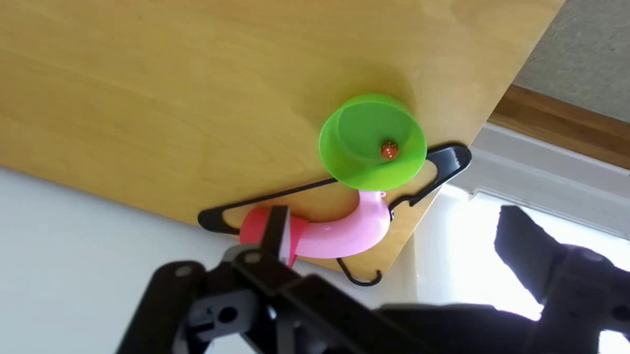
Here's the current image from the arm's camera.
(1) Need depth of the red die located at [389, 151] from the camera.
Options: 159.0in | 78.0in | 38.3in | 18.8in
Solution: 18.8in
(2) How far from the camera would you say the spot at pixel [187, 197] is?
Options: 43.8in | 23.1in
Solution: 23.1in
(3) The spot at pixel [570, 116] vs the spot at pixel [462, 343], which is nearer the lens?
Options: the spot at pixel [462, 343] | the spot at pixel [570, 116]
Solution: the spot at pixel [462, 343]
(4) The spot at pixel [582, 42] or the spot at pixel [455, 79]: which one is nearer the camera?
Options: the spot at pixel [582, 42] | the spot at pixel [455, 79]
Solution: the spot at pixel [455, 79]
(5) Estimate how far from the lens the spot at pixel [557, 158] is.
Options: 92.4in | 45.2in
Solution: 45.2in
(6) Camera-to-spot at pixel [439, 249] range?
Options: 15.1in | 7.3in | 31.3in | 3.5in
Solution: 31.3in
